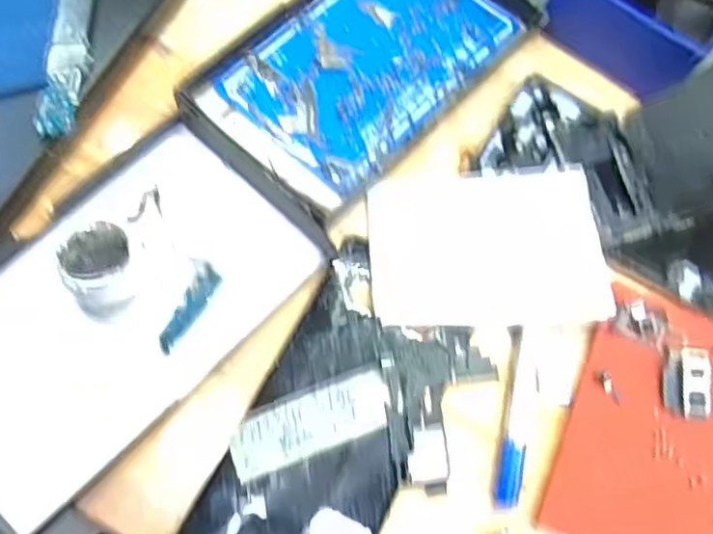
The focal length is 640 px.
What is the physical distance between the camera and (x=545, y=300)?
29.6 cm

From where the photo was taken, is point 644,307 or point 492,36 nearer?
point 644,307

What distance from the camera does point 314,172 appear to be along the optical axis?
1.003 feet

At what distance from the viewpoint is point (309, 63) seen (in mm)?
330

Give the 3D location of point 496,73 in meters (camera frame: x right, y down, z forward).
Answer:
(0.074, -0.104, 0.354)

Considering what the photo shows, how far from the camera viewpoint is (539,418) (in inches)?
11.05

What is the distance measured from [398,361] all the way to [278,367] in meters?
0.052

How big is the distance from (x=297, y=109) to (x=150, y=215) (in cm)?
9.1

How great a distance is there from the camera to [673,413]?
283 millimetres

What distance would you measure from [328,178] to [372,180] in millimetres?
22

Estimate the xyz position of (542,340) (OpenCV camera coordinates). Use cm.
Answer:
(8.2, 3.3, 29.1)

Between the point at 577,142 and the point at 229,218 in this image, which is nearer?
the point at 229,218

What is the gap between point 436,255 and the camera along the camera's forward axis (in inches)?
11.88

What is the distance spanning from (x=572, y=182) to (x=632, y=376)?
9.5cm

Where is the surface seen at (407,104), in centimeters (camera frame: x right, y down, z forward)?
(2.4, -8.2, 32.8)

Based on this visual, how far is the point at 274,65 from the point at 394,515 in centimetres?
22.3

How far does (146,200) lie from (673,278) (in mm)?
252

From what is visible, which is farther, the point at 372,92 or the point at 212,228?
the point at 372,92

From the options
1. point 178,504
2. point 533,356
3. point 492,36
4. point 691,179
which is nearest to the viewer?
point 178,504

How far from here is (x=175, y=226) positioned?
0.945 feet

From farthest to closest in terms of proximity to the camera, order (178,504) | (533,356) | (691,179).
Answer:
(691,179) > (533,356) > (178,504)

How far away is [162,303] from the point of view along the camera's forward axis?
0.899 feet

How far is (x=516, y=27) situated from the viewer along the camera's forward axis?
1.175 feet
